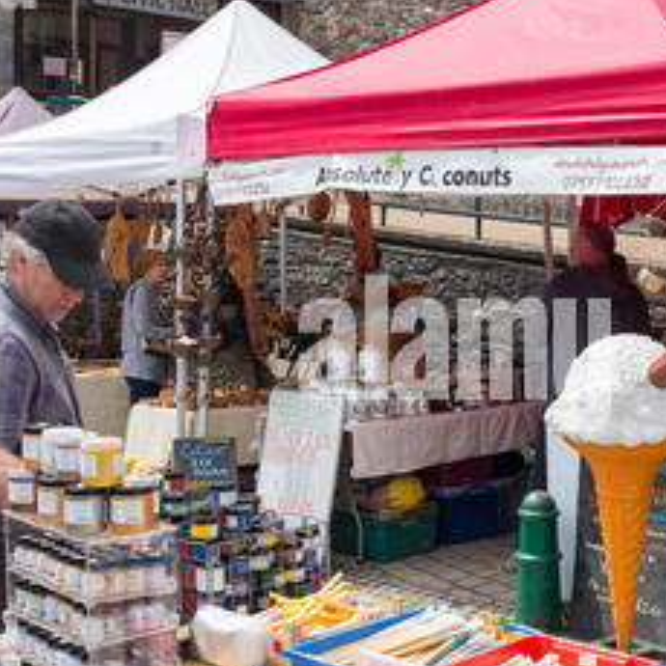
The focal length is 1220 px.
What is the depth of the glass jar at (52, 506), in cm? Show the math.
Opposite edges: (51, 480), (48, 524)
Physical span ≈ 9.8 cm
Span in the image = √((51 − 48)² + (524 − 480)²) = 44 px
Depth = focal length × physical span / span in the image = 1220 × 9.8 / 44 = 271.7 cm
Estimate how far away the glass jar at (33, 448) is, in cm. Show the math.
Opposite edges: (39, 423), (33, 472)
Physical span ≈ 11.4 cm
Span in the image = √((39 − 33)² + (472 − 423)²) = 49 px
Depth = focal length × physical span / span in the image = 1220 × 11.4 / 49 = 283.8 cm
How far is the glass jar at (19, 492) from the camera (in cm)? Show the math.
Opposite edges: (21, 468), (21, 511)
Physical span ≈ 10.1 cm
Span in the image = 511 − 468 = 43 px
Depth = focal length × physical span / span in the image = 1220 × 10.1 / 43 = 286.6 cm
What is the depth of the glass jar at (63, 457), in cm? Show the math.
Opposite edges: (64, 426), (64, 481)
Physical span ≈ 12.2 cm
Span in the image = 481 − 426 = 55 px
Depth = focal length × physical span / span in the image = 1220 × 12.2 / 55 = 270.6 cm
